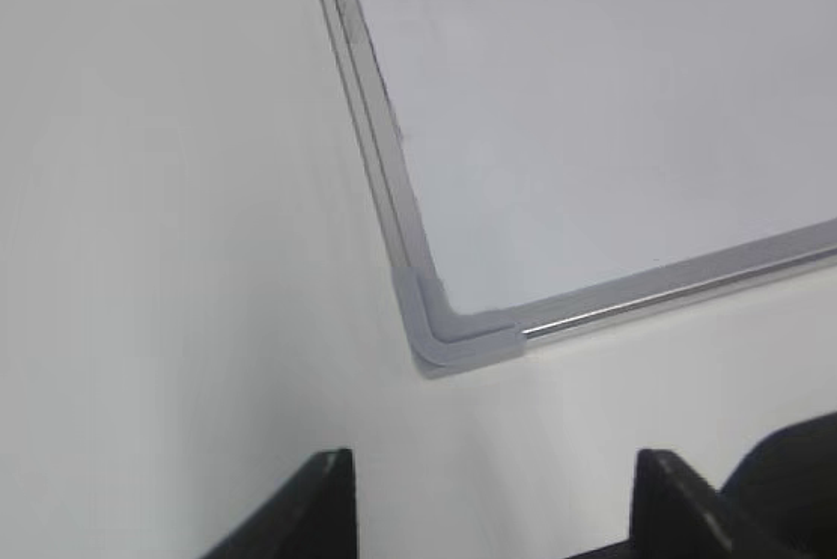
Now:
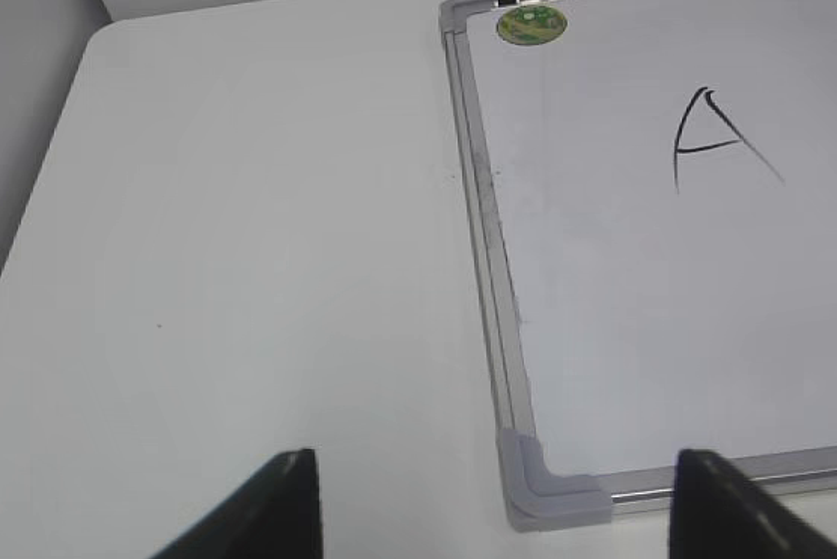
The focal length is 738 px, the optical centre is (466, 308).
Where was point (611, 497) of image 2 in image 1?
[524, 333]
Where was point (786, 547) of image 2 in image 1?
on the gripper
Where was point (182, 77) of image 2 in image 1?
out of view
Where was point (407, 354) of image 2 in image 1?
[273, 193]
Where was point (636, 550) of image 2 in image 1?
[553, 382]
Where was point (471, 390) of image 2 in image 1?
[356, 228]
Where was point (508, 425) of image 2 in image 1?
[401, 263]
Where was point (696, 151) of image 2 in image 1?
out of view
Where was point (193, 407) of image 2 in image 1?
[27, 291]
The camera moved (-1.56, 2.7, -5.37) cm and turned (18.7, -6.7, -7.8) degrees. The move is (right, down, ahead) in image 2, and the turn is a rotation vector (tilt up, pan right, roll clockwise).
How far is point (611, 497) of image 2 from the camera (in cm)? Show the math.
Same point in image 1: (524, 333)
Lens distortion: small
Without the rotation = (524, 333) rotated by (-18.7, 6.7, 7.8) degrees = (598, 603)
Parallax in y = 603 - 497 = 106 px
Pixels from centre = 603 - 308 = 295 px
Depth = (focal length * move down - pixels from centre * move ahead) / parallax = (738 * 2.7 - 295 * (-5.37)) / 106 = (1992.6 - (-1584.15)) / 106 = 3576.75 / 106 = 33.7 cm
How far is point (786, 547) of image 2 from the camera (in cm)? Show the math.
Same point in image 1: it moves with the camera, so can't triangulate
Depth ~ 8.6 cm
